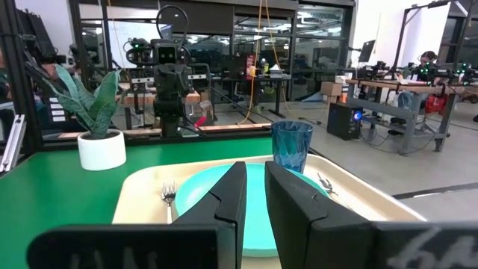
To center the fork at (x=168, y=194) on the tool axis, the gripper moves 14.1 cm left and 21.4 cm down.
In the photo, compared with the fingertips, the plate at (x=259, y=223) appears lower.
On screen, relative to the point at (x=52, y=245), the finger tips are higher.
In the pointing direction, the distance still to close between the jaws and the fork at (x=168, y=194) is 29.0 cm.
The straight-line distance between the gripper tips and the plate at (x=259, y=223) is 29.2 cm.
